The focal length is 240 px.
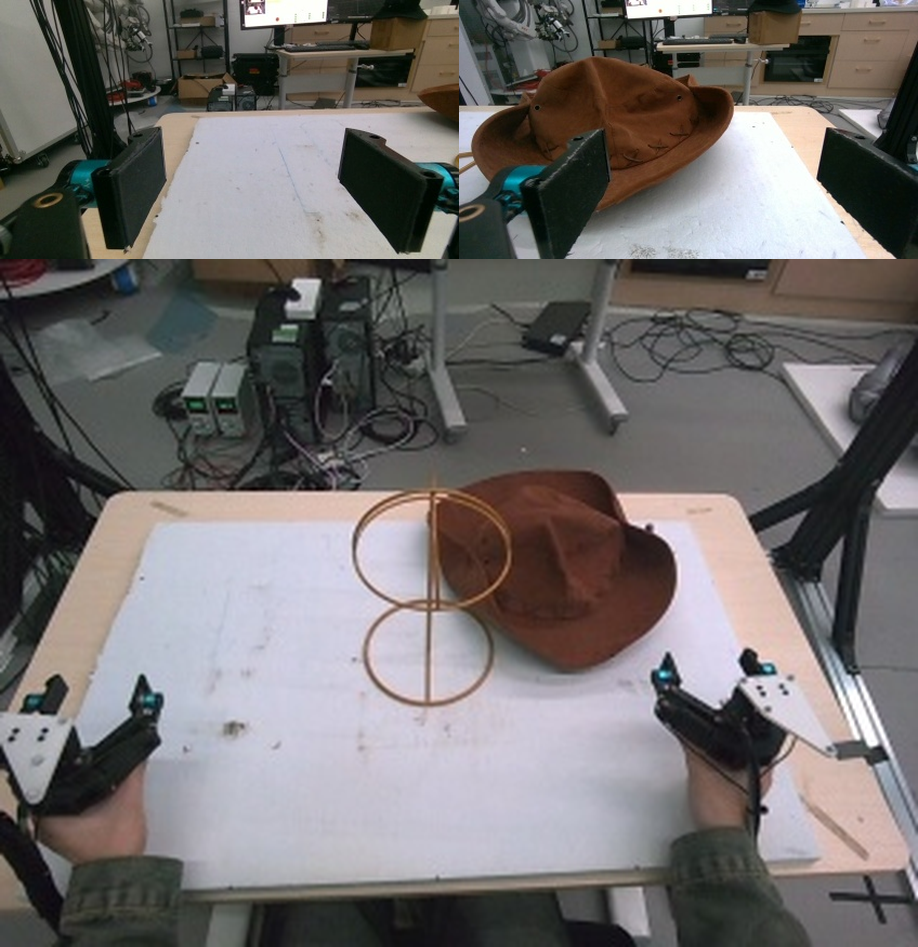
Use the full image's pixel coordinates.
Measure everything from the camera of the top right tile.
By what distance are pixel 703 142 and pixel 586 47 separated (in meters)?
3.489

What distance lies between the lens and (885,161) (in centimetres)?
6.8

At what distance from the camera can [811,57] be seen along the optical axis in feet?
8.137

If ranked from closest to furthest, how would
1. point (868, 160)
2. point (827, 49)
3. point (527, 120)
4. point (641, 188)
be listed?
point (868, 160), point (641, 188), point (527, 120), point (827, 49)

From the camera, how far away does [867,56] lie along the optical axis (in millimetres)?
2365

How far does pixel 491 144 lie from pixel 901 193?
0.302m

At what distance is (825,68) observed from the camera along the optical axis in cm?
248.1

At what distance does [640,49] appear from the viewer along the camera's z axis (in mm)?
3142

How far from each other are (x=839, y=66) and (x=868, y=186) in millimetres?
2895

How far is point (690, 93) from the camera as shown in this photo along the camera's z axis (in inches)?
13.29

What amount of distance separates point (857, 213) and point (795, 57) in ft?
9.105

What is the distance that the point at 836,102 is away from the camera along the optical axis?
8.094ft

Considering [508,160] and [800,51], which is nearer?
[508,160]

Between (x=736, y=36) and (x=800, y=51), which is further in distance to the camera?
(x=800, y=51)

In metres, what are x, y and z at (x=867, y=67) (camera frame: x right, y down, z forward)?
(1.846, -0.639, 2.403)

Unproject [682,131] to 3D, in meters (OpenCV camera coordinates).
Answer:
(-0.008, 0.004, 0.317)

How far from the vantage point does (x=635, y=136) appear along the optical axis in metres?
0.281
